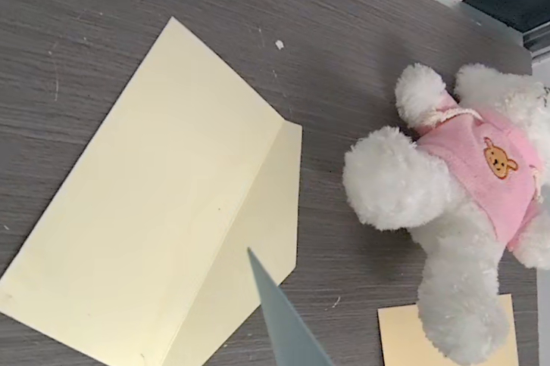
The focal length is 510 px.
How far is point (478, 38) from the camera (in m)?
0.610
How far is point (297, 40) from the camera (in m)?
0.439
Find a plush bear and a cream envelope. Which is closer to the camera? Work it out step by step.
Plush bear: pixel (456, 186), depth ~ 43.8 cm
Cream envelope: pixel (127, 277), depth ~ 33.4 cm
Comparison: 33.4 < 43.8
Closer: cream envelope
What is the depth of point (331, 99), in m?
0.456
